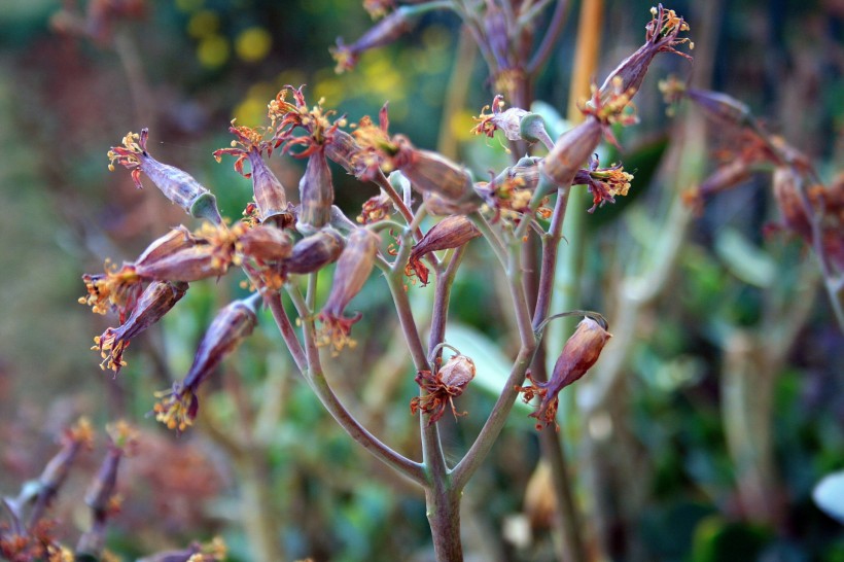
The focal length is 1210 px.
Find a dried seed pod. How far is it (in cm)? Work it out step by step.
Position in the image: (206, 363)
Opposite edges: (165, 424), (252, 296)
Span in pixels = sqrt((252 - 165)**2 + (424 - 296)**2) = 155 px
Actual span ~ 3.2 cm
Depth = focal length * actual span / span in pixels = 1210 * 3.2 / 155 = 25.0 cm
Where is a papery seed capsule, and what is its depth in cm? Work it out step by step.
Position in the image: (316, 191)
Opposite edges: (314, 227), (318, 149)
Span in pixels = sqrt((318 - 314)**2 + (227 - 149)**2) = 78 px
Actual span ~ 1.6 cm
Depth = focal length * actual span / span in pixels = 1210 * 1.6 / 78 = 24.8 cm
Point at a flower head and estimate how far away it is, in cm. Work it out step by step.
Position in the image: (567, 369)
Opposite edges: (531, 417), (601, 322)
Span in pixels = sqrt((601 - 531)**2 + (417 - 322)**2) = 118 px
Actual span ~ 2.5 cm
Depth = focal length * actual span / span in pixels = 1210 * 2.5 / 118 = 25.6 cm
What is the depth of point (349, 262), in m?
0.239
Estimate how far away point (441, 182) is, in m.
0.234
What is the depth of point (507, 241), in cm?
25.3
